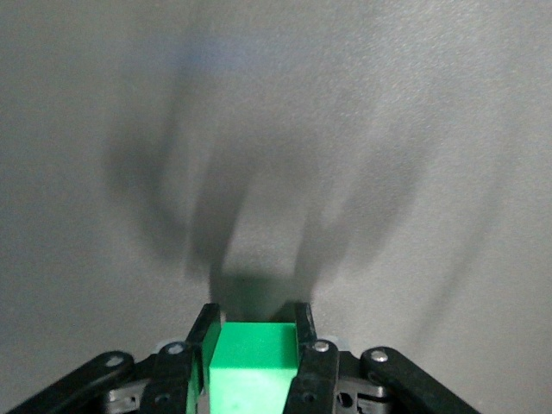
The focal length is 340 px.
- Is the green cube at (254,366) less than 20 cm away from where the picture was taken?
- yes
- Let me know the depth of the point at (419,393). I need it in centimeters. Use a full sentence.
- Measured from the camera, the point at (419,393) is 9.1 cm away.
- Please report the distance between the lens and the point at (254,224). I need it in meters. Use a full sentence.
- The distance between the lens and the point at (254,224) is 0.155 m.
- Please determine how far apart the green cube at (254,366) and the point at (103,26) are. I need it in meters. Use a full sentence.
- Taking depth into account, the green cube at (254,366) and the point at (103,26) are 0.149 m apart.
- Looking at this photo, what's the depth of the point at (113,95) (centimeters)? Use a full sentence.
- The range from the camera to the point at (113,95) is 14.4 cm.
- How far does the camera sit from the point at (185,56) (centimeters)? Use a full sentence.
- The point at (185,56) lies at roughly 13.9 cm from the camera.
